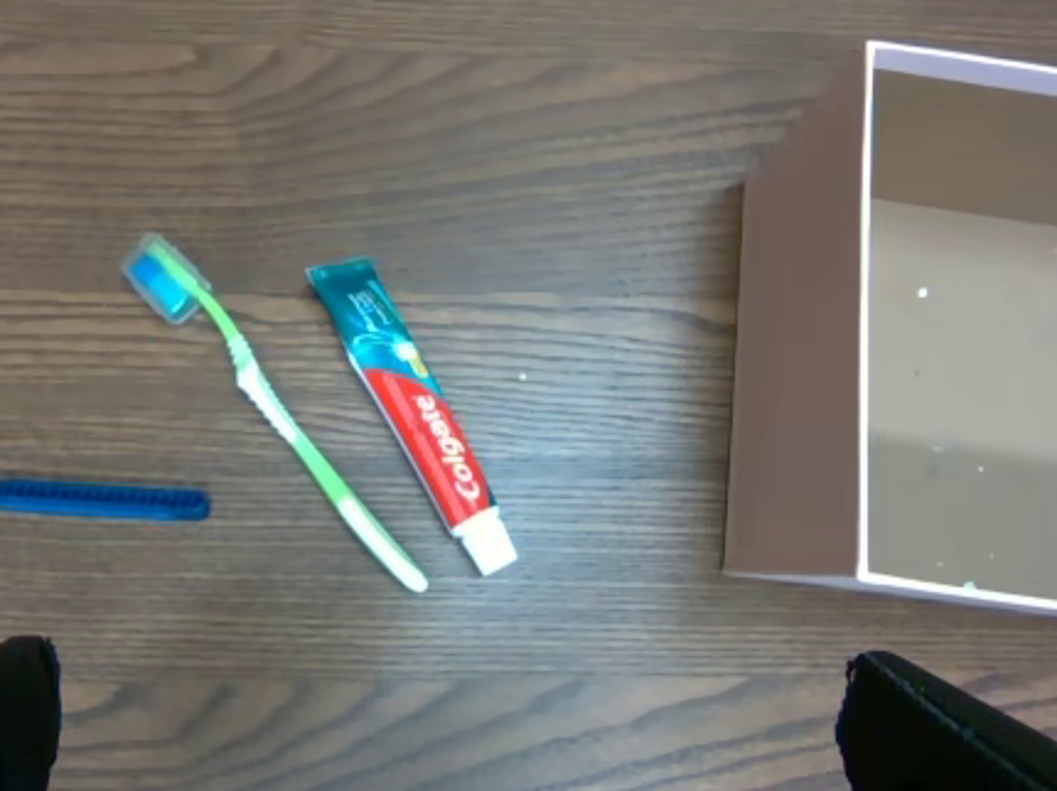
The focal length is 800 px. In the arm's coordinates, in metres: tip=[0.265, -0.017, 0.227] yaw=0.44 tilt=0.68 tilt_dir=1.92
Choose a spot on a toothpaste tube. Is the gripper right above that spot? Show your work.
Toothpaste tube: pixel (414, 443)
Where the gripper would land: (406, 606)
Gap right in the image ~ 0.002 m
Gap up in the image ~ 0.064 m
Image right, in the arm's axes = (cos(yaw), sin(yaw)) = (cos(0.44), sin(0.44)) = (0.905, 0.426)
Image up, in the arm's axes = (-sin(yaw), cos(yaw)) = (-0.426, 0.905)
Move = gap right * image right + gap up * image up = 0.002 * (0.905, 0.426) + 0.064 * (-0.426, 0.905) = (-0.025, 0.059) m
New position = tip + move = (0.265, -0.017) + (-0.025, 0.059) = (0.240, 0.042) m
Length of the move = sqrt((-0.025)**2 + 0.059**2) = 0.064 m
Lined up (within 0.02 m)? 0.064 >= 0.02, so no
